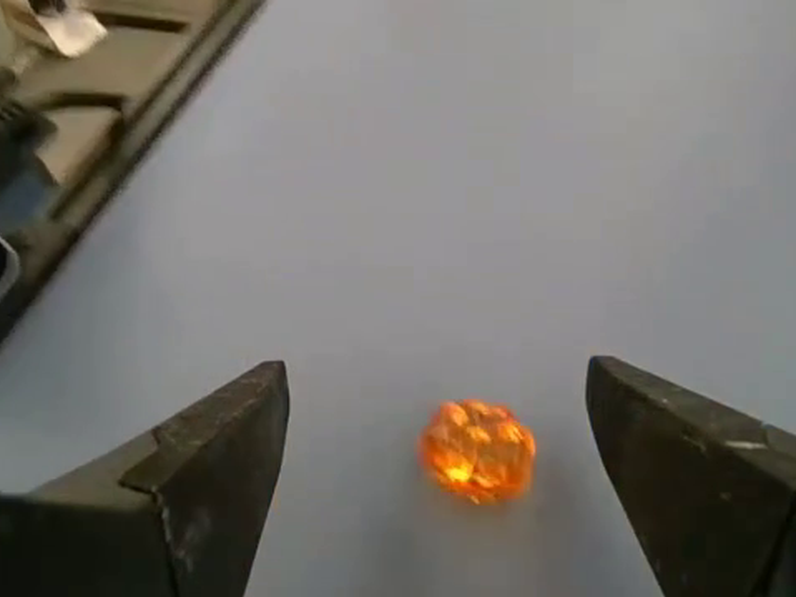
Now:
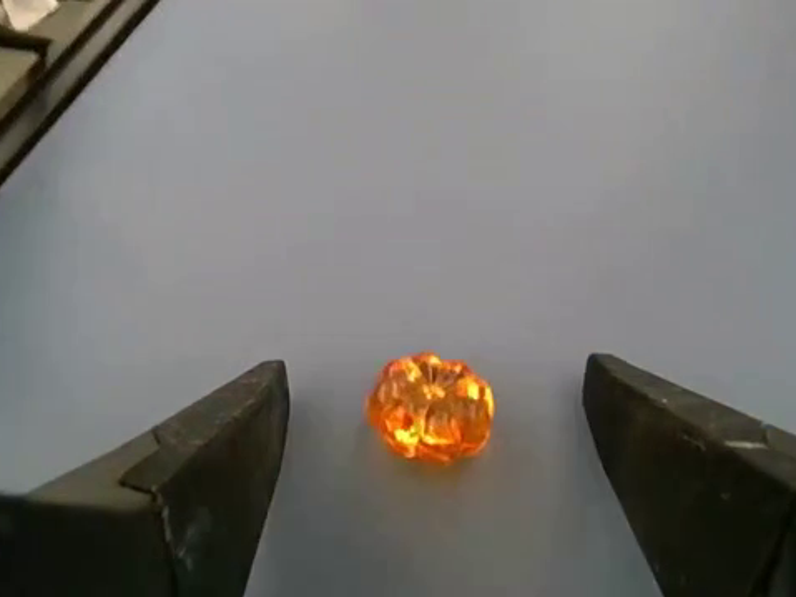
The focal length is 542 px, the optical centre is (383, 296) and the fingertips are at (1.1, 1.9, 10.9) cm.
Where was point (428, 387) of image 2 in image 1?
[474, 430]
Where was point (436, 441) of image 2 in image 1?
[484, 481]
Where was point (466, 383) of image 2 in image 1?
[507, 426]
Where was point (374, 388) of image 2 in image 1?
[426, 429]
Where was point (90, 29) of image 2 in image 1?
[164, 83]
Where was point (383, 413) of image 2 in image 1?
[434, 452]
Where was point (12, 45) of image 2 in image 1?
[93, 103]
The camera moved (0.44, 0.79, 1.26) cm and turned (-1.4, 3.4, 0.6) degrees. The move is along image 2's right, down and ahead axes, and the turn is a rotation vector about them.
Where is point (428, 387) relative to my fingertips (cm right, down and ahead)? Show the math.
Match in image 1: (474, 430)
Lens distortion: small
With the camera's turn undone = (474, 430) rotated by (1.4, -3.4, -0.6) degrees = (442, 414)
Shift in y = 414 - 387 = 27 px
Pixels from centre = 414 - 296 = 118 px
Depth = (focal length · move down - pixels from centre · move ahead) / shift = (542 · 0.79 - 118 · 1.26) / 27 = (428.18 - 148.68) / 27 = 279.5 / 27 = 10.4 cm
Right of the camera = (x - centre x) · depth / focal length = (428 - 383) · 10.4 / 542 = 0.9 cm
Down from the camera = (y - centre y) · depth / focal length = (387 - 296) · 10.4 / 542 = 1.7 cm
From the fingertips = (right, down, depth) - fingertips = (0.9, 1.7, 10.4) - (1.1, 1.9, 10.9) = (-0.2, -0.2, -0.5) cm
Between the fingers? yes
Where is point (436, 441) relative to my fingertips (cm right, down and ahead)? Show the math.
Match in image 1: (484, 481)
Lens distortion: small
With the camera's turn undone = (484, 481) rotated by (1.4, -3.4, -0.6) degrees = (452, 464)
Shift in y = 464 - 441 = 23 px
Pixels from centre = 464 - 296 = 168 px
Depth = (focal length · move down - pixels from centre · move ahead) / shift = (542 · 0.79 - 168 · 1.26) / 23 = (428.18 - 211.68) / 23 = 216.5 / 23 = 9.4 cm
Right of the camera = (x - centre x) · depth / focal length = (436 - 383) · 9.4 / 542 = 0.9 cm
Down from the camera = (y - centre y) · depth / focal length = (441 - 296) · 9.4 / 542 = 2.5 cm
From the fingertips = (right, down, depth) - fingertips = (0.9, 2.5, 9.4) - (1.1, 1.9, 10.9) = (-0.2, 0.6, -1.5) cm
Between the fingers? yes
